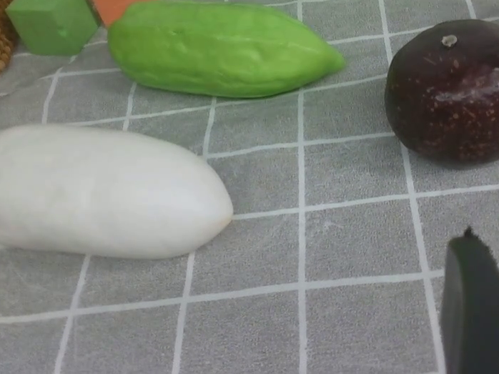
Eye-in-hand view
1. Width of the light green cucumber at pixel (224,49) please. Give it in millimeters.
47
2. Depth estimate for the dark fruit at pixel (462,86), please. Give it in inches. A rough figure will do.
10
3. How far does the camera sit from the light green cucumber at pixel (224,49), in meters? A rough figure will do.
0.31
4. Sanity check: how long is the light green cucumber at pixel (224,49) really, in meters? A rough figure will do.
0.13
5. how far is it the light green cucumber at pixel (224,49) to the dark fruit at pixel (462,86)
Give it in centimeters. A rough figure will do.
12
